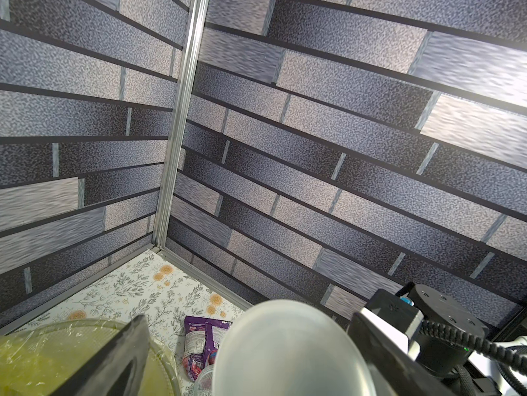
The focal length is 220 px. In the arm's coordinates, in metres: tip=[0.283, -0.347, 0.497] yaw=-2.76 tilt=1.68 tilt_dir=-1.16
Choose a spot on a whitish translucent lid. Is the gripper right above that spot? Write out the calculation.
Whitish translucent lid: at (285, 342)
Going straight down, the gripper lands at: (246, 322)
Error right in the picture ≈ 0.014 m
Error up in the picture ≈ -0.012 m
Picture right, in the arm's axes = (cos(yaw), sin(yaw)) = (cos(-2.76), sin(-2.76)) = (-0.928, -0.372)
Picture up, in the arm's axes = (-sin(yaw), cos(yaw)) = (0.372, -0.928)
Move = error right × picture right + error up × picture up = 0.014 × (-0.928, -0.372) + (-0.012) × (0.372, -0.928) = (-0.017, 0.006) m
New position = tip + move = (0.283, -0.347) + (-0.017, 0.006) = (0.266, -0.341) m
Distance to move = √((-0.017)² + 0.006²) = 0.018 m
Lined up (within 0.02 m)? 0.018 < 0.02, so yes
